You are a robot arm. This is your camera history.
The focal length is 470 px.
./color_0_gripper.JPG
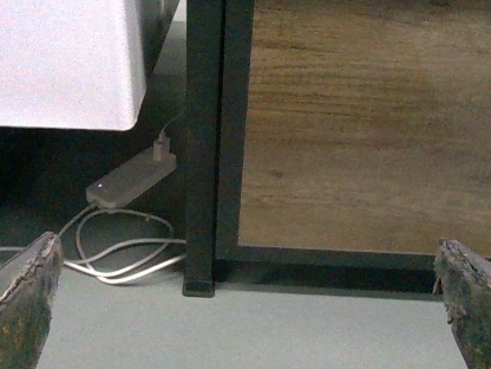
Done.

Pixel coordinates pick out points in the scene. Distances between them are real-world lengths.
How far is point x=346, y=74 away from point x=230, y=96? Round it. Around 0.13 m
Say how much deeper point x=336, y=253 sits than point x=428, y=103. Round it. Around 0.15 m
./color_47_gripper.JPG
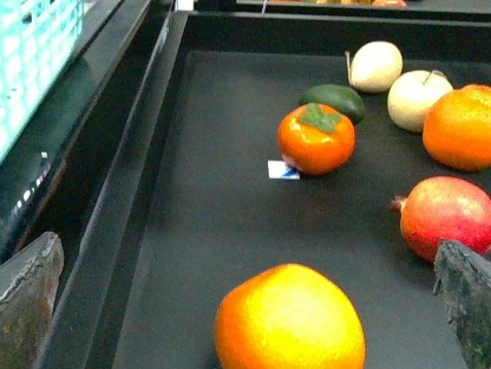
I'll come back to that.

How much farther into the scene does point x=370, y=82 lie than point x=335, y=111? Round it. Around 0.16 m
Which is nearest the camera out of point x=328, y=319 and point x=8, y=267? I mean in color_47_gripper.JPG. Point x=8, y=267
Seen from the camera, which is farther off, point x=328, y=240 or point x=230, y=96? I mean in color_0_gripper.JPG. Point x=328, y=240
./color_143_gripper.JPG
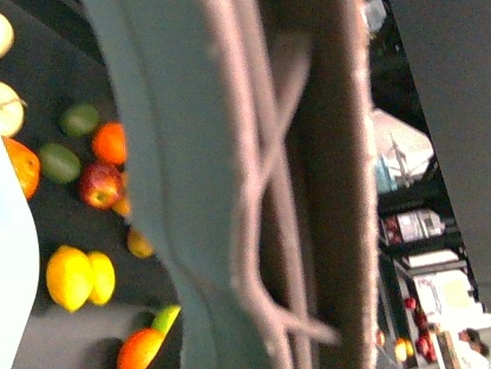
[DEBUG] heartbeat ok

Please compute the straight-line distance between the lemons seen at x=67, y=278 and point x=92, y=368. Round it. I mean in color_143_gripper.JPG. Around 0.15 m
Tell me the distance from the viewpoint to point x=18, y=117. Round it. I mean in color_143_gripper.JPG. Around 0.60 m
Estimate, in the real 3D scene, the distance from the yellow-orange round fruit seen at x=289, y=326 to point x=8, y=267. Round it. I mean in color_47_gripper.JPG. Around 0.23 m
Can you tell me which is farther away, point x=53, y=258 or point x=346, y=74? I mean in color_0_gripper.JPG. Point x=346, y=74
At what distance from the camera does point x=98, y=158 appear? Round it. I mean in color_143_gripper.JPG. Around 0.78 m
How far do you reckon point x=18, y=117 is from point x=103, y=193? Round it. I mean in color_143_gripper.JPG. Around 0.18 m
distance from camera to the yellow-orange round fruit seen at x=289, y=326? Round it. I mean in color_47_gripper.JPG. Around 0.29 m
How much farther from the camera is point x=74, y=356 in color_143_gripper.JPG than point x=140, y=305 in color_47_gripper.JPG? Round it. 0.26 m
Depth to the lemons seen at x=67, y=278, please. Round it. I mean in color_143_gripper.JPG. Around 0.63 m
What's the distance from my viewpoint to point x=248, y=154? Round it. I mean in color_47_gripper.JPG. Around 0.62 m
